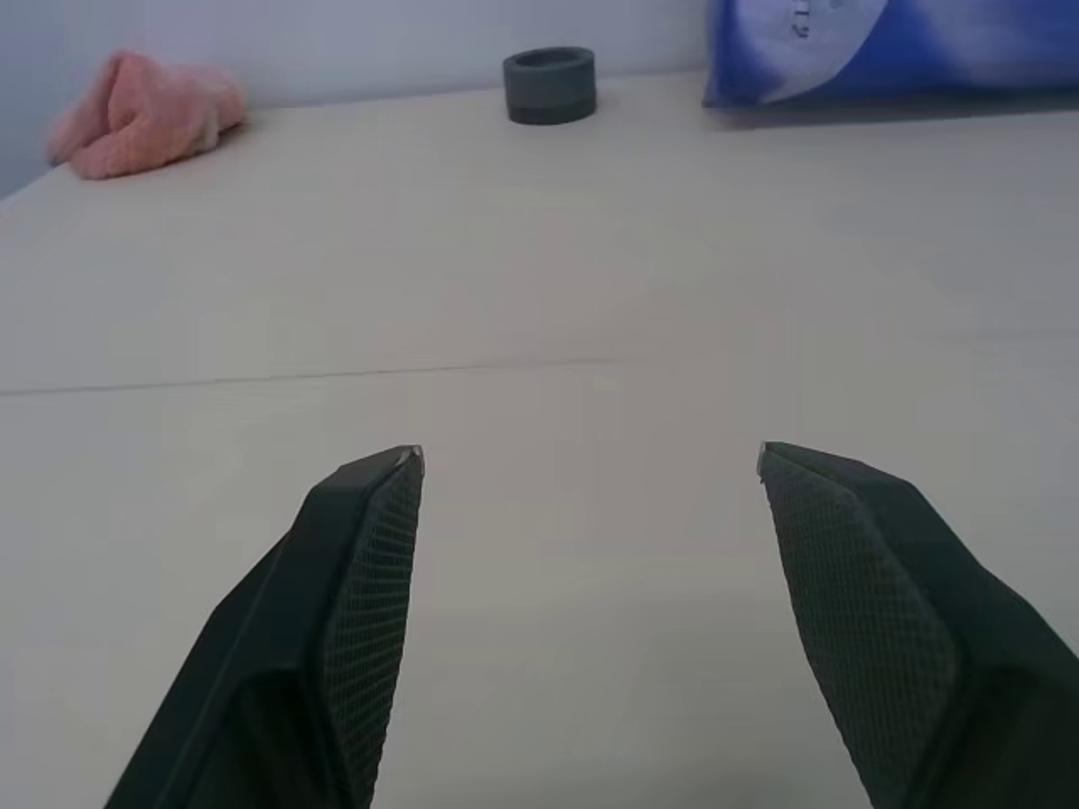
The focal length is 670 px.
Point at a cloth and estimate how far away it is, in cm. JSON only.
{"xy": [144, 117], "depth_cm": 44.0}
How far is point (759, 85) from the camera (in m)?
0.37
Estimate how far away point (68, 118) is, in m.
0.47
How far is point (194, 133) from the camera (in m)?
0.47
